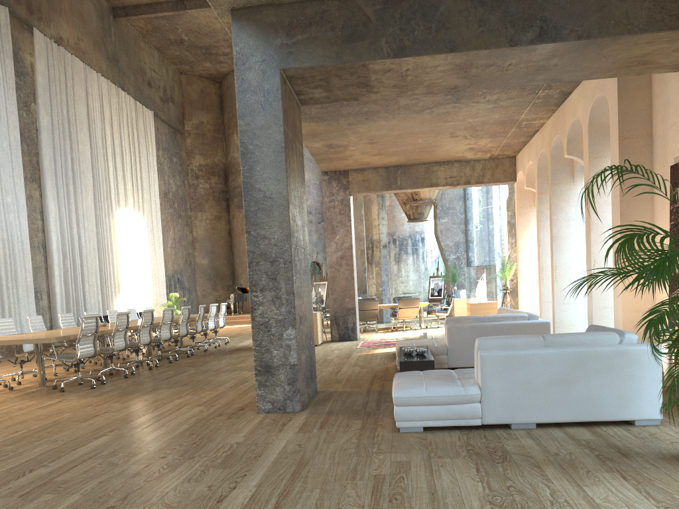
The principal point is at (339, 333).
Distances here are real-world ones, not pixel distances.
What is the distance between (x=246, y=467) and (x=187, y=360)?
7567 millimetres

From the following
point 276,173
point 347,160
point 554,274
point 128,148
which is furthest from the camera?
point 128,148

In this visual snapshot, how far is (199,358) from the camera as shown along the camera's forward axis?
37.0 ft

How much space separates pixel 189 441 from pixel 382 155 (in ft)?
28.3

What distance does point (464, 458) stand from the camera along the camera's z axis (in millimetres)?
3868

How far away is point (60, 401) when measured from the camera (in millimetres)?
7146

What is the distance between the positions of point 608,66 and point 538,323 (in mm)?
3135

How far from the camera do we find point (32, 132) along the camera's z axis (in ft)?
51.4

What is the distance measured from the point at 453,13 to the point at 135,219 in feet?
59.4

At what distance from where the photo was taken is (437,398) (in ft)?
15.0

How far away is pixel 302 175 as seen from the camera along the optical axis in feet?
21.1

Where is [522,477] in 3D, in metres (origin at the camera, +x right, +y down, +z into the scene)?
(1.08, 0.85, 3.44)

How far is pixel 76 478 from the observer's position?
392 cm

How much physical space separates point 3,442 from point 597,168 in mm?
7731

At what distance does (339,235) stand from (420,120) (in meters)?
4.14

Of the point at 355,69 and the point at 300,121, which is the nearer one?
the point at 355,69

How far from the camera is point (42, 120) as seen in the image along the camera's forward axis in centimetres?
1583

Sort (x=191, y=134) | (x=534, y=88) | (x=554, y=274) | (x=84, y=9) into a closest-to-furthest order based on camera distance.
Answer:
(x=534, y=88), (x=554, y=274), (x=84, y=9), (x=191, y=134)

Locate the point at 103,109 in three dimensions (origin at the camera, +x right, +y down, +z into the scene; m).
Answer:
(-7.78, -7.41, 19.23)

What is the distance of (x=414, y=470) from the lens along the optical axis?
3.69m

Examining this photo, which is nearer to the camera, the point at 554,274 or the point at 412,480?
the point at 412,480

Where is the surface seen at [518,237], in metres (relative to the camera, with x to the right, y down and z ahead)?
(3.94, -2.11, 12.84)

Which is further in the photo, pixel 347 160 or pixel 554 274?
pixel 347 160
